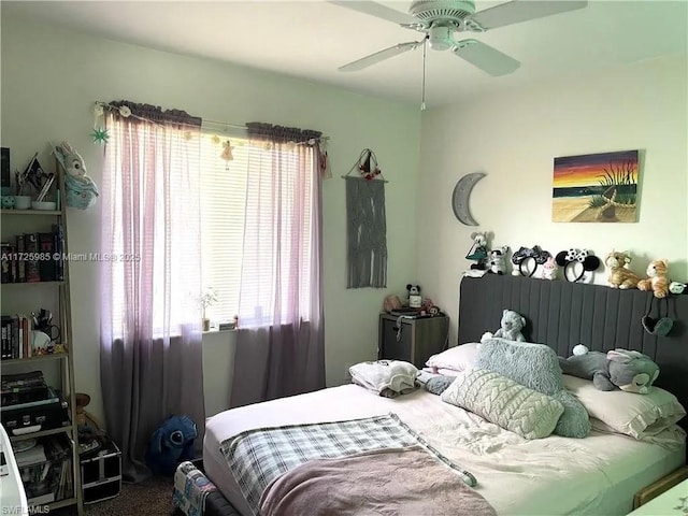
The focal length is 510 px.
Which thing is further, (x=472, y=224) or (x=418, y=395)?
(x=472, y=224)

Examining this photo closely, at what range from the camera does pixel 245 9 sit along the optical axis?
2381 millimetres

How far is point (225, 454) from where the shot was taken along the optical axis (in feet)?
7.54

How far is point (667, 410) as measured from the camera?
2.57m

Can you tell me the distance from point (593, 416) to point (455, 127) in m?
2.37

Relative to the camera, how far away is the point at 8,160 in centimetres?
249

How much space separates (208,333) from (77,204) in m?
1.13

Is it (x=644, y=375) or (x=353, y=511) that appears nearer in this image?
(x=353, y=511)

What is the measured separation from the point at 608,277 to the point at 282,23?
7.77 feet

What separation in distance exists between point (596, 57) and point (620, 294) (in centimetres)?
138

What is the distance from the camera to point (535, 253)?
3449 mm

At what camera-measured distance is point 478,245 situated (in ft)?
12.4

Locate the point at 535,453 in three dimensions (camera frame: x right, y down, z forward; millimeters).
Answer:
(868, 883, 2293)

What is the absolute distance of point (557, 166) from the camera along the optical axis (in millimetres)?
3357

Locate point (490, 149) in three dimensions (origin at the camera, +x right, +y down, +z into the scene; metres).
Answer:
(1.09, -0.81, 3.78)

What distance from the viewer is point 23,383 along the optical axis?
102 inches

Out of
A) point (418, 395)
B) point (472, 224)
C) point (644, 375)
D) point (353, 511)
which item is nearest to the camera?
point (353, 511)

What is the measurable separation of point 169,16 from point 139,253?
129 centimetres

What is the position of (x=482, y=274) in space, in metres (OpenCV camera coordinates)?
(1.02, 0.12, 3.74)

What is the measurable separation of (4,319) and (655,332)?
132 inches

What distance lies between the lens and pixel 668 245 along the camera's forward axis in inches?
113

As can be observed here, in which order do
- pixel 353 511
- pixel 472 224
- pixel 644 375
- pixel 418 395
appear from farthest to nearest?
1. pixel 472 224
2. pixel 418 395
3. pixel 644 375
4. pixel 353 511

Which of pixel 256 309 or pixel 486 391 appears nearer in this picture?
pixel 486 391
